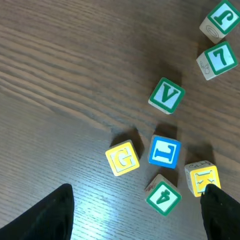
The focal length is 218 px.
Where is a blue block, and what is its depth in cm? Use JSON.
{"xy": [164, 150], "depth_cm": 23.7}
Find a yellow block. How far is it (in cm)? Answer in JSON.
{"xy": [203, 177], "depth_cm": 23.7}
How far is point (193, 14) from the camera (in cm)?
26.7
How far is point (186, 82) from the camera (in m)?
0.267
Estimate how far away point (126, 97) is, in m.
0.267
